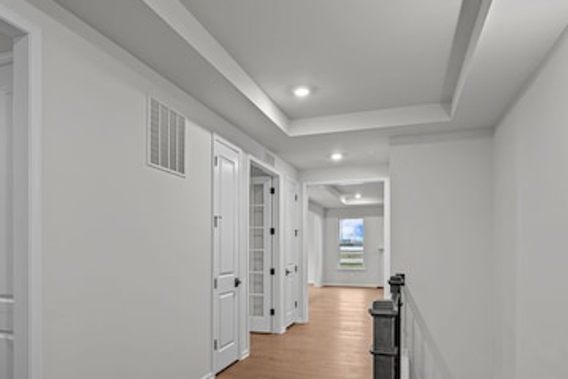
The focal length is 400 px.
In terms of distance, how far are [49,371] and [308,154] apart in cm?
457

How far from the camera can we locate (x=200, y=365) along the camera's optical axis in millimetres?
3518

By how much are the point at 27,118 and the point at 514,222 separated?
3.70 metres

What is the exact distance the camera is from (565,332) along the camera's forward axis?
2.33 m

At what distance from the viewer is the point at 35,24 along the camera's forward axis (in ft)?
6.91

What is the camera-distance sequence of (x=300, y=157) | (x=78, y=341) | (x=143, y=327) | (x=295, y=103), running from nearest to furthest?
(x=78, y=341) → (x=143, y=327) → (x=295, y=103) → (x=300, y=157)

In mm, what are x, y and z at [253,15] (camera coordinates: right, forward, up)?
(-224, 2835, 1134)

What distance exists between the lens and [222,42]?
3.17 m

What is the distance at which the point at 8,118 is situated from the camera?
2.36 m

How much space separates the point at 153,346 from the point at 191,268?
2.74 feet

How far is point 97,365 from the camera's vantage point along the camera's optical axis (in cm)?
228

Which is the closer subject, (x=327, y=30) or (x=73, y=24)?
(x=73, y=24)

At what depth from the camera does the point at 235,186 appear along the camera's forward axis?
4553mm

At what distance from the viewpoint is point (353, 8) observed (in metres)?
2.81

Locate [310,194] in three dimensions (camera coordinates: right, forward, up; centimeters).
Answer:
(62, 1022, -19)

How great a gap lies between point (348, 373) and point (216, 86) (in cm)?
309

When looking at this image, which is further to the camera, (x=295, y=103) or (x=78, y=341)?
(x=295, y=103)

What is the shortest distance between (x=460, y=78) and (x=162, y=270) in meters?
2.96

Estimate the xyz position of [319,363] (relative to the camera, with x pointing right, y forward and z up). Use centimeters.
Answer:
(39, 429, -200)

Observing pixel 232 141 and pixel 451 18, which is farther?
pixel 232 141

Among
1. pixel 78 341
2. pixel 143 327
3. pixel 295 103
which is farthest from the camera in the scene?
pixel 295 103

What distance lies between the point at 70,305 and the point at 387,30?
2816 millimetres

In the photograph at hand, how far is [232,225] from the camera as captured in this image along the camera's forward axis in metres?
4.43
